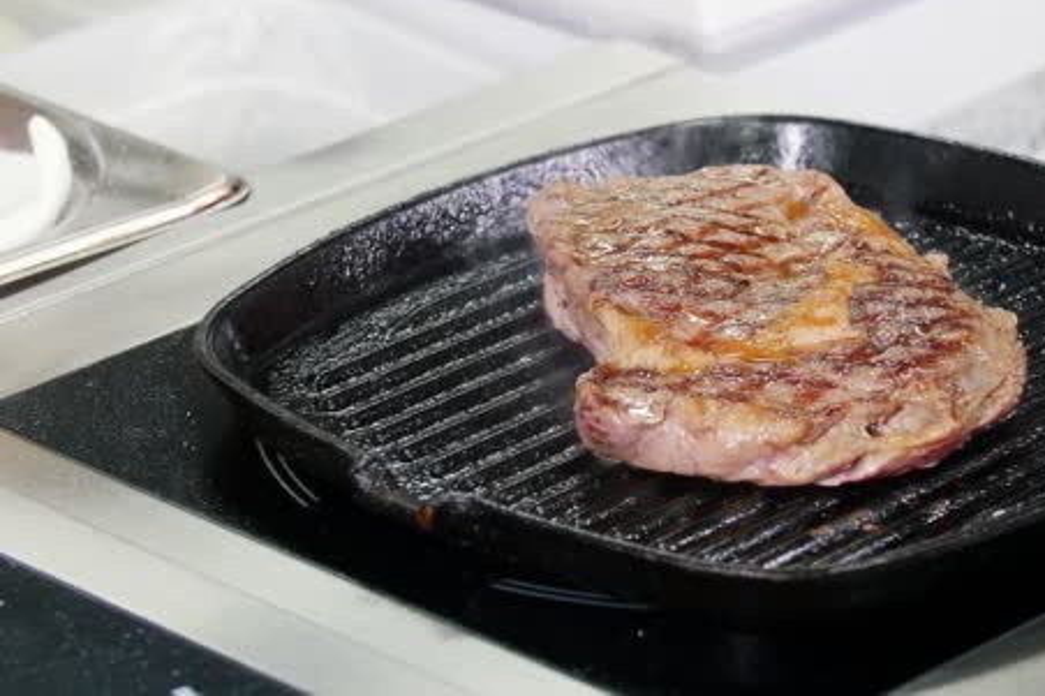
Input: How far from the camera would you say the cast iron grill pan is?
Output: 1.016 m
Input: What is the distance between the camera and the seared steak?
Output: 0.981 m
